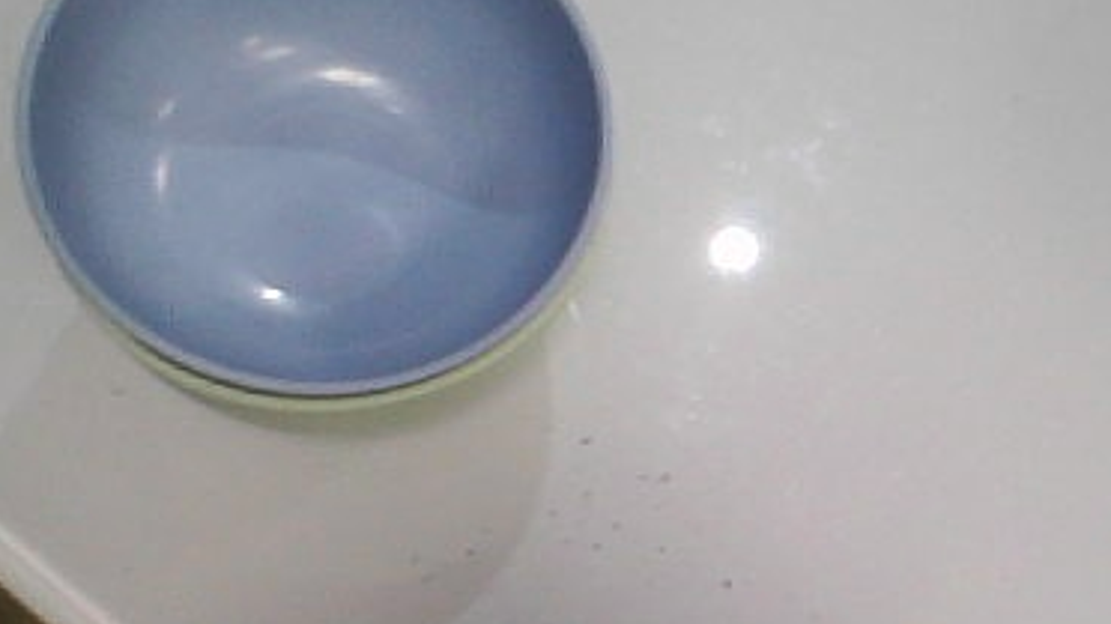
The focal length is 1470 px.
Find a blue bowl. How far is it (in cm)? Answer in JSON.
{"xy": [318, 114], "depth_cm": 39.8}
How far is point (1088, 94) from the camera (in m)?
0.459
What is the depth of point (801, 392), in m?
0.404
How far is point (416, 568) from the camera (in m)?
0.372
